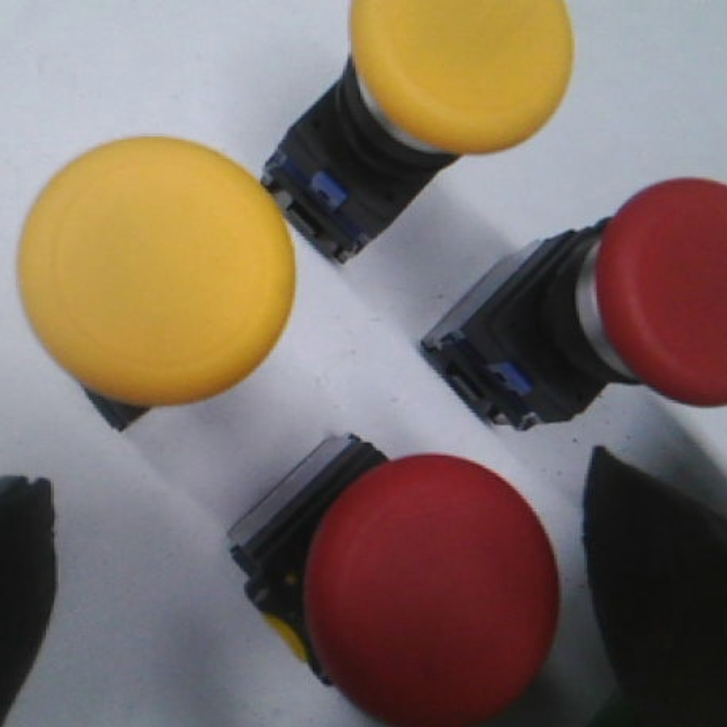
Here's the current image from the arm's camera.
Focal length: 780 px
Operator: As the camera sees it, on which side, right or left, is the red button @ (432, 578) free to be touched without a sideways swipe also catching the yellow button @ (156, 270)?
Robot: right
Operator: Using screen coordinates where y increases downward, is the dy needed to move a cursor from the yellow button @ (156, 270) to the red button @ (432, 578) positive or negative?
Robot: positive
Operator: Tallying items from right to left across the image, does the red button @ (432, 578) get tallied before the yellow button @ (156, 270)?
Robot: yes
